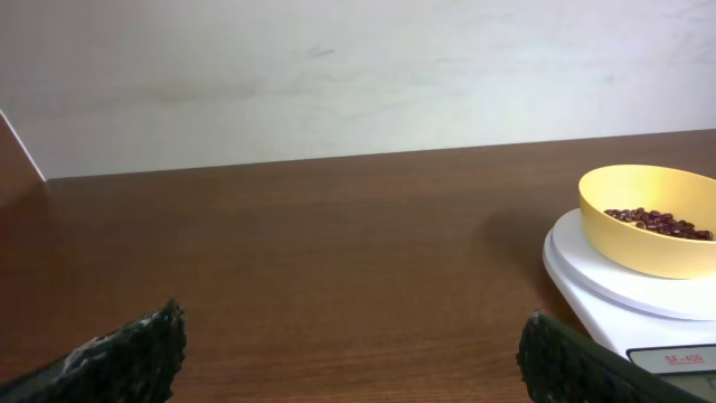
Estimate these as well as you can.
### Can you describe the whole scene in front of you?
I see a brown wood-grain table against a plain pale wall, with most of the tabletop empty. On the right, a white scale holds a yellow bowl with dark reddish beans in it. The two dark fingers of my gripper reach in from the bottom left and bottom right.

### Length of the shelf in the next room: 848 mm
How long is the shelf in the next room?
The shelf in the next room is 848 mm long.

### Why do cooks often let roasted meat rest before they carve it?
Resting helps the meat hold on to more of its juices when it is cut.

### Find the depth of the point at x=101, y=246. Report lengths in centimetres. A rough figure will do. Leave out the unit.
44

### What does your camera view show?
A yellow bowl holding small dark red beans sits on a white digital scale on a brown wooden table, with two dark gripper fingers in the foreground.

